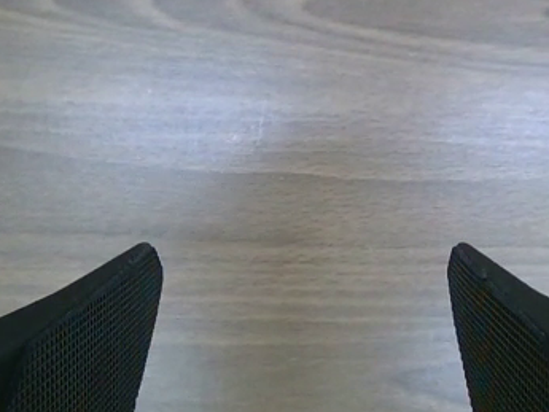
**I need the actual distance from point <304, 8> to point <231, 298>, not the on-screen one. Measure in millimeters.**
114 millimeters

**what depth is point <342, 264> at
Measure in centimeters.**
24.3 centimeters

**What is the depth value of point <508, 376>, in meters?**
0.101 meters

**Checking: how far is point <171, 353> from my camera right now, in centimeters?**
24.6 centimeters

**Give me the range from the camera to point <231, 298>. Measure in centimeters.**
24.4 centimeters

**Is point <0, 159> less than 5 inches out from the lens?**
No

